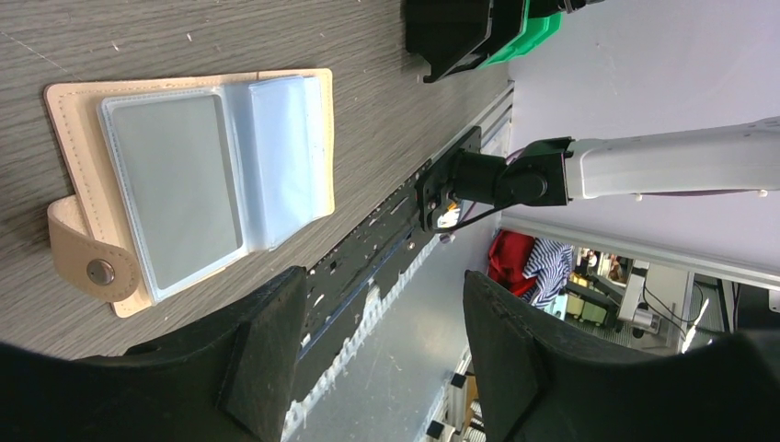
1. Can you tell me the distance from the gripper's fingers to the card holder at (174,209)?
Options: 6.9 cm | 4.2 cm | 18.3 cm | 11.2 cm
11.2 cm
